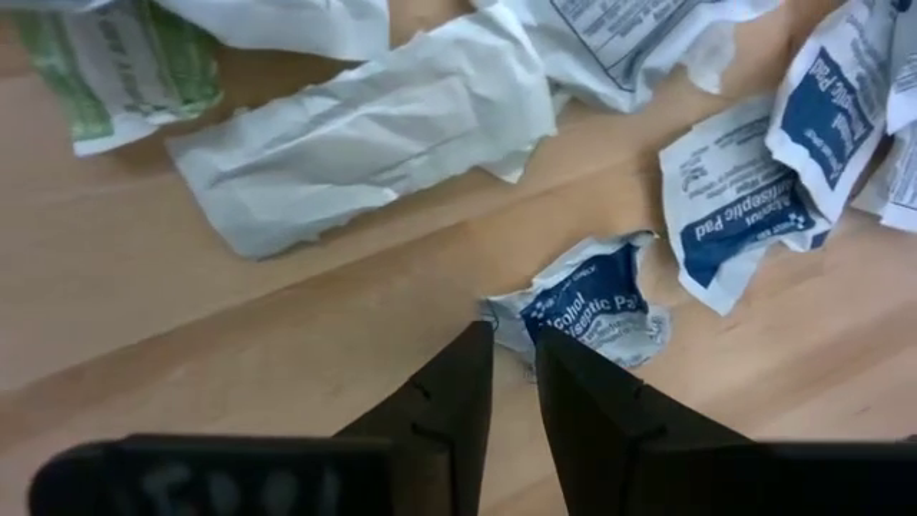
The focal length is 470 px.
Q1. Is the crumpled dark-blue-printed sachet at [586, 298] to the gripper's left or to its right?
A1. right

